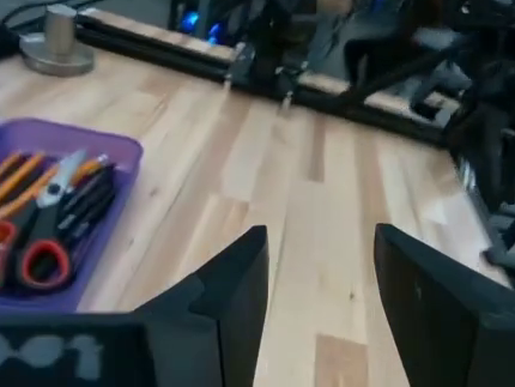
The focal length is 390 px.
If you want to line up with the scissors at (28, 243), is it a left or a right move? left
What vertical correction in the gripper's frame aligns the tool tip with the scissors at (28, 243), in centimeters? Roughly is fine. 10 cm down
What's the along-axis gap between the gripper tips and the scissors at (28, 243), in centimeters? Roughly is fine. around 17 cm
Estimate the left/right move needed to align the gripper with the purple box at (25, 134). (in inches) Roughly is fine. 11 in left
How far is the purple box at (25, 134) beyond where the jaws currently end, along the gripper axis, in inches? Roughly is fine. around 11 in
